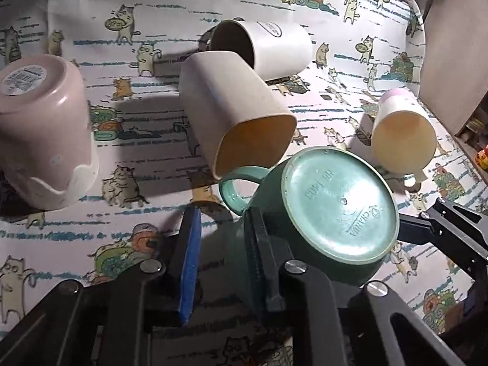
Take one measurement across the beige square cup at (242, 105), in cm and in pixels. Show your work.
Real size ≈ 7.3 cm
Edges: (192, 128), (272, 92)
Size in pixels = sqrt((272 - 192)^2 + (128 - 92)^2) = 88 px
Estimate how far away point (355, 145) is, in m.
0.293
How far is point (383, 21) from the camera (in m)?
0.394
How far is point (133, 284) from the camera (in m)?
0.070
